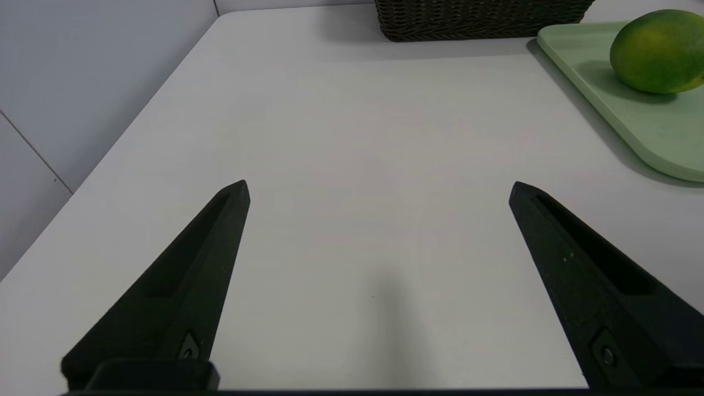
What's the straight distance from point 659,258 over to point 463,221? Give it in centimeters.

10.9 centimeters.

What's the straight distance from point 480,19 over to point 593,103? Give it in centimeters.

17.4 centimeters.

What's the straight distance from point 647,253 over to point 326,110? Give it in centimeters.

26.2 centimeters.

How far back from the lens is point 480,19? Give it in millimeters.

408 millimeters.

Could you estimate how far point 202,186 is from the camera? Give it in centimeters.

26.9 centimeters.

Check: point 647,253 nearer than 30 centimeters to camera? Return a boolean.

True

